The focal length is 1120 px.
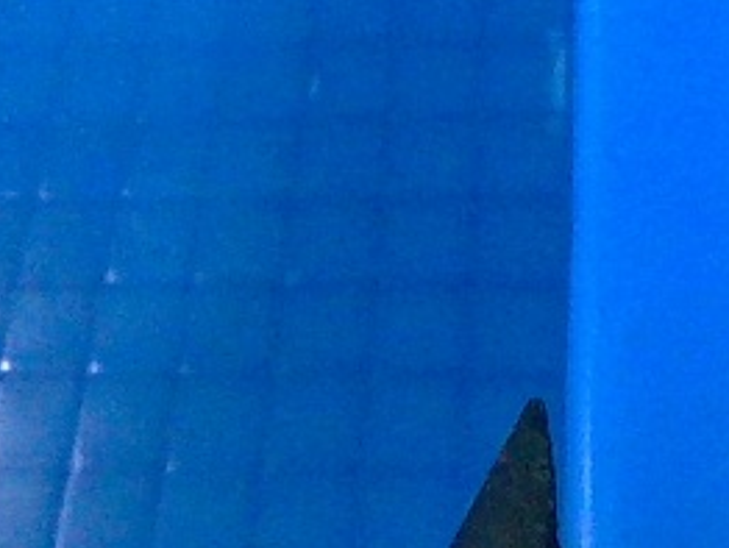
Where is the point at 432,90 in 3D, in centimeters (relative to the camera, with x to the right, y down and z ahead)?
(1.7, -4.6, 27.5)

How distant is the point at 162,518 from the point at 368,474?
45 mm

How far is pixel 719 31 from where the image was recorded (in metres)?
0.088

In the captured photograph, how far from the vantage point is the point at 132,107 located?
11.14 inches

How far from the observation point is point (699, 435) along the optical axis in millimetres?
78

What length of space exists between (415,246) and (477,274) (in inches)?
0.62

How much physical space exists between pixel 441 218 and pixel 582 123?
17.4 cm

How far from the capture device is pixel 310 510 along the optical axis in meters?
0.245

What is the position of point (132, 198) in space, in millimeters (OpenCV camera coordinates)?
(-54, -19, 275)

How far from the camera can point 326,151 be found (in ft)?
0.885

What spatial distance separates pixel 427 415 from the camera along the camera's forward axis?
24.8cm

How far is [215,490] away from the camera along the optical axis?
0.250 meters

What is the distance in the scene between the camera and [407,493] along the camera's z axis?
0.243 metres

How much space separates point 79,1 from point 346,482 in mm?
145

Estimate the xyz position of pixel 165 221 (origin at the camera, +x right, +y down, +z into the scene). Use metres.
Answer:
(-0.046, -0.013, 0.272)

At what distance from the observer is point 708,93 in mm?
86

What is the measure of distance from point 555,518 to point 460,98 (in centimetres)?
20.2

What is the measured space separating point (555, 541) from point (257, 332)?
0.180m
